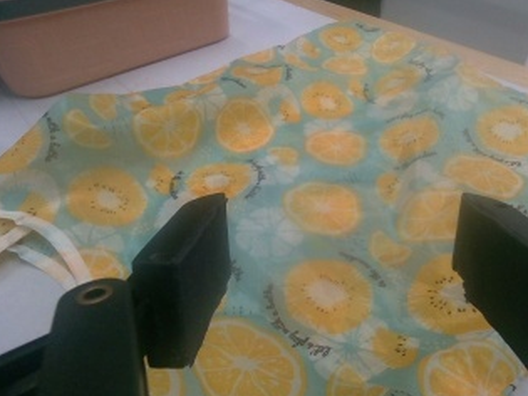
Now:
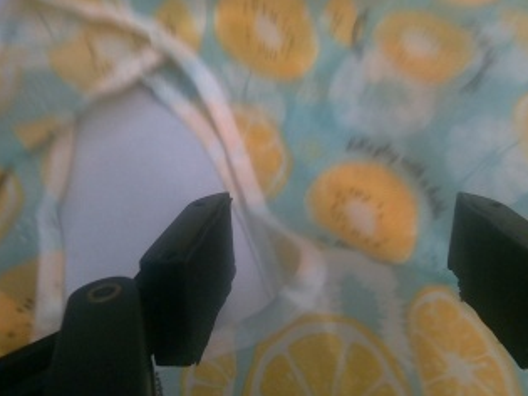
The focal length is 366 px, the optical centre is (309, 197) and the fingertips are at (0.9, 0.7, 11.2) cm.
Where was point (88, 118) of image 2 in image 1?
out of view
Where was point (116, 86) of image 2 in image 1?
out of view
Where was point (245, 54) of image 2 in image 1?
[90, 216]
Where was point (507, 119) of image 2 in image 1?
[277, 206]
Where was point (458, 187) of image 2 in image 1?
[247, 254]
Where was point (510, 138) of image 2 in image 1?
[280, 216]
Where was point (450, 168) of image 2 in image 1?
[239, 245]
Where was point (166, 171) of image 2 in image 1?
[27, 309]
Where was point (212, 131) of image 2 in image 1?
[66, 271]
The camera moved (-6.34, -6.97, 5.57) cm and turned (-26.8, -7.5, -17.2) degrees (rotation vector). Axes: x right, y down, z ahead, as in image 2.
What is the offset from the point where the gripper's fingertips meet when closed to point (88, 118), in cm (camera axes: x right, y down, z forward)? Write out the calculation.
In image 1: out of view, so can't triangulate
Depth ≈ 15.8 cm
Right of the camera ≈ -9.7 cm
Down from the camera ≈ -3.5 cm
From the fingertips = (right, down, depth) - fingertips = (-9.7, -3.5, 15.8) - (0.9, 0.7, 11.2) = (-10.6, -4.2, 4.6) cm
Is that point where the fingertips would close? no
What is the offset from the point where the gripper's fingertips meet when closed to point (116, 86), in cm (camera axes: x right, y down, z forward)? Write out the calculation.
In image 1: out of view, so can't triangulate
Depth ≈ 16.3 cm
Right of the camera = (x - centre x) × depth / focal length = (116 - 309) × 16.3 / 366 = -8.6 cm
Down from the camera = (y - centre y) × depth / focal length = (86 - 197) × 16.3 / 366 = -4.9 cm
From the fingertips = (right, down, depth) - fingertips = (-8.6, -4.9, 16.3) - (0.9, 0.7, 11.2) = (-9.5, -5.6, 5.1) cm
Is that point where the fingertips would close? no
